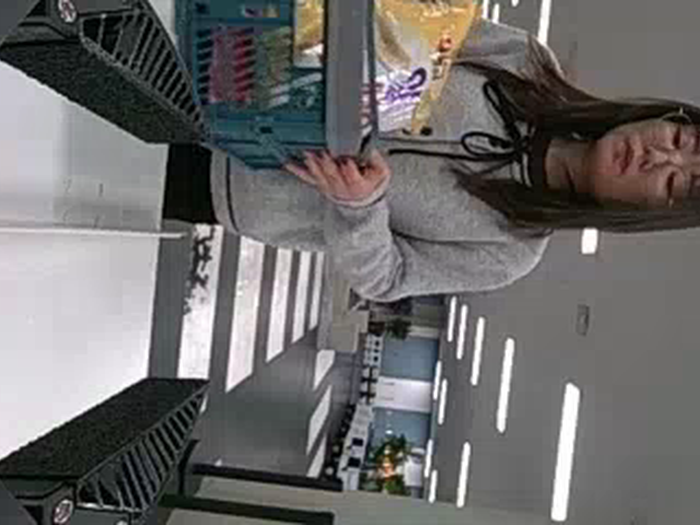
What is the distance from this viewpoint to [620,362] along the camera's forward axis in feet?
10.63

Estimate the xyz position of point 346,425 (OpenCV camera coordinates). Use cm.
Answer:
(-6.5, 394.2, 1149.4)

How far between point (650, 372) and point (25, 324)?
3.29 m

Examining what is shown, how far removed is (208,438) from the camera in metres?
3.00

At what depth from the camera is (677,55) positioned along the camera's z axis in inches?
115.58

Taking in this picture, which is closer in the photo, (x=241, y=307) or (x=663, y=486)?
(x=663, y=486)

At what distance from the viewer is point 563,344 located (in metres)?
4.42

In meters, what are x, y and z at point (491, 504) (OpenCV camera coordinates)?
(1.959, 3.357, 6.457)

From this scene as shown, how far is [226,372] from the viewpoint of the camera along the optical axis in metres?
3.20

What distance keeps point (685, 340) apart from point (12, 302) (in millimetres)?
3022

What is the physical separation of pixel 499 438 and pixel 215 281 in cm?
512.0

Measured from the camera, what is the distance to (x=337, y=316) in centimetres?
736.5

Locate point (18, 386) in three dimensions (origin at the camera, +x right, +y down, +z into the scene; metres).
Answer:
(-0.313, 0.117, 0.463)

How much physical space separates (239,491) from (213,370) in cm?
78.0

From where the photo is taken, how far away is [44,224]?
45.9 centimetres

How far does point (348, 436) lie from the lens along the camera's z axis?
34.151 feet

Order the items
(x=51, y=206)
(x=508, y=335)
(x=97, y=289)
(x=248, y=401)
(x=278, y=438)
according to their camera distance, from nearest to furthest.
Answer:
1. (x=51, y=206)
2. (x=97, y=289)
3. (x=248, y=401)
4. (x=278, y=438)
5. (x=508, y=335)

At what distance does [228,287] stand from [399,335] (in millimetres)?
12910

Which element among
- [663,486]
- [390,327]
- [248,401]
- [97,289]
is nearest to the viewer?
[97,289]

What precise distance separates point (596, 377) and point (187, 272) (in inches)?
122.56

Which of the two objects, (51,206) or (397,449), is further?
(397,449)

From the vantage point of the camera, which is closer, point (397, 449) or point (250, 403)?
point (250, 403)

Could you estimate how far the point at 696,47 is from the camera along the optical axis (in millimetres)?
2723
